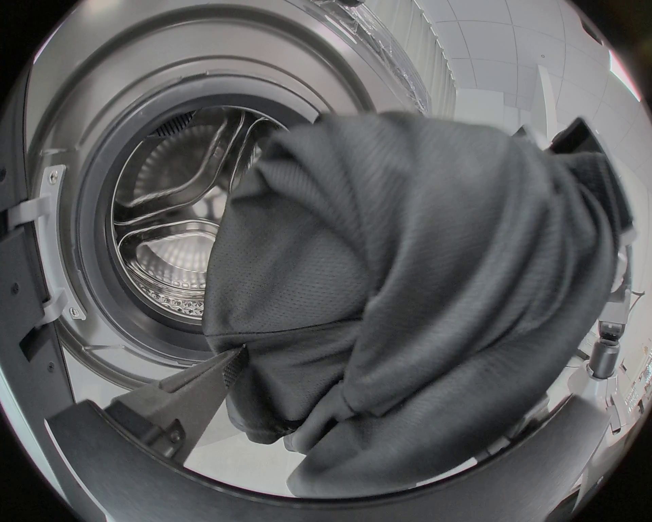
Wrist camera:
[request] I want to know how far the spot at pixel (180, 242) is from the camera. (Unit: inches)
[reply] 13.3 inches
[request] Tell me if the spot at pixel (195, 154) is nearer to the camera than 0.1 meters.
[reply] No
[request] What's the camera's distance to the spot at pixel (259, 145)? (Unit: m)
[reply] 0.376 meters
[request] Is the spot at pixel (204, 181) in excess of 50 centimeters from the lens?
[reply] No
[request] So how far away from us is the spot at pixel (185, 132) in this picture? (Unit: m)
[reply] 0.259 meters
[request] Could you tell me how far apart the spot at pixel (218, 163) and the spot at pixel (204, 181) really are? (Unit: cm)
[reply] 5.0 centimeters
